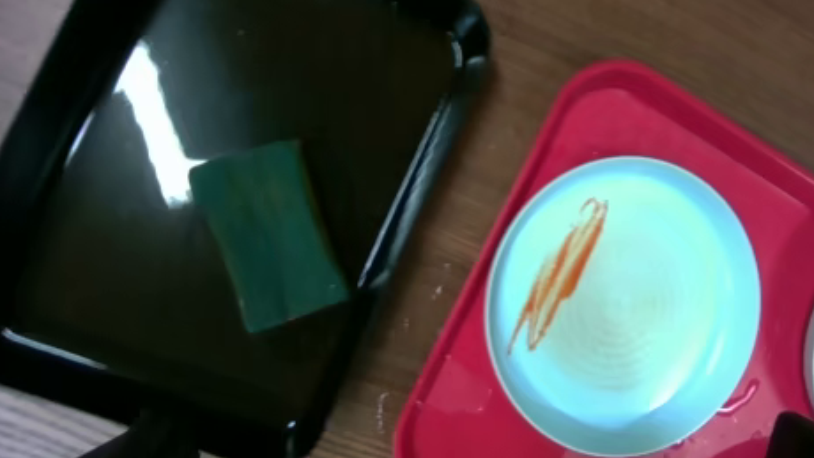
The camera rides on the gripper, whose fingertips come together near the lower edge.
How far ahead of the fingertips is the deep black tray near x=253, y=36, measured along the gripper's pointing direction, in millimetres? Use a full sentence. Along the tool axis, the deep black tray near x=253, y=36 sits beyond the tool tip by 263 millimetres.
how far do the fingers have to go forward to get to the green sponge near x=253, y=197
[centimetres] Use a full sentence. Counting only the direction the gripper points, the green sponge near x=253, y=197 is ahead of the jaw tips by 19.9 centimetres.
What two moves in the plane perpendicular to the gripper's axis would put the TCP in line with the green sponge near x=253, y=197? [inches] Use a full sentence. The alignment correction needed for the green sponge near x=253, y=197 in gripper coordinates is 4.5 inches to the left and 1.4 inches down.
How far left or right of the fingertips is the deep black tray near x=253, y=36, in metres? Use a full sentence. The arm's lateral step to align the jaws with the deep black tray near x=253, y=36 is 0.126 metres to the left.
